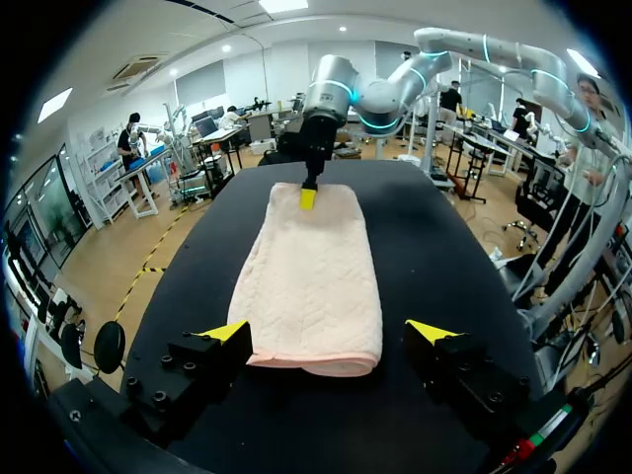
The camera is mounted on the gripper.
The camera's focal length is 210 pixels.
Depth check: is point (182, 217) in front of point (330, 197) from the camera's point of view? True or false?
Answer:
false
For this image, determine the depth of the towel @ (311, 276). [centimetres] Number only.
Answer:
29.8
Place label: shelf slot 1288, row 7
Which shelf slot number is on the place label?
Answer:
Slot 1288
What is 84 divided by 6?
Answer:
14
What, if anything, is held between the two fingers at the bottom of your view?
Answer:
Nothing
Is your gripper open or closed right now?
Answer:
Your gripper is open, with its two yellow-tipped fingers spread apart.
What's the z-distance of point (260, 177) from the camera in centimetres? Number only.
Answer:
64.5
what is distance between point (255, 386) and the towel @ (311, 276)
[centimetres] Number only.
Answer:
17.2
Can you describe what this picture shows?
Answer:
A pale pink towel lies on a black table in a bright lab, with a white robot arm reaching over its far end and people working in the background.
